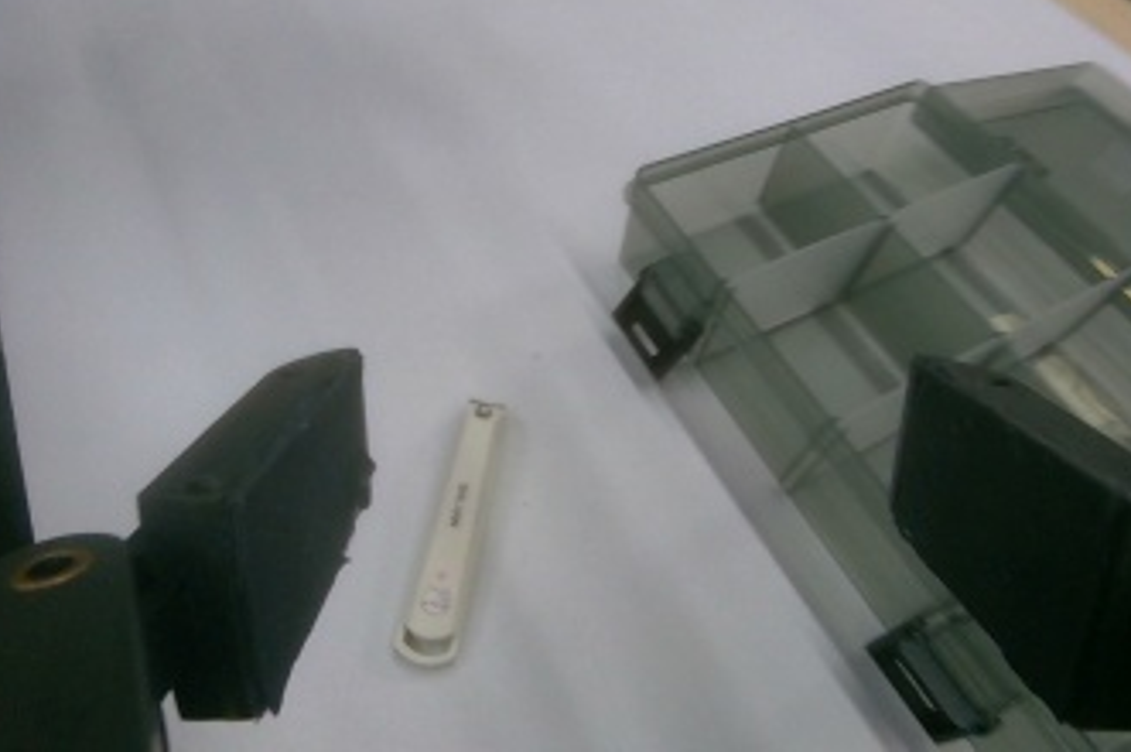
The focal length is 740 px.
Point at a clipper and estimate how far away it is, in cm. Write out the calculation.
Location: (452, 534)
Opposite edges: (420, 665), (502, 404)
Span in pixels = sqrt((502 - 420)**2 + (665 - 404)**2) = 274 px
Actual span ~ 7.0 cm
Depth = focal length * actual span / span in pixels = 740 * 7.0 / 274 = 18.9 cm
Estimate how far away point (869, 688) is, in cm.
18.6
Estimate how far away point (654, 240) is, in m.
0.220
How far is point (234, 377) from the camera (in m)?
0.219
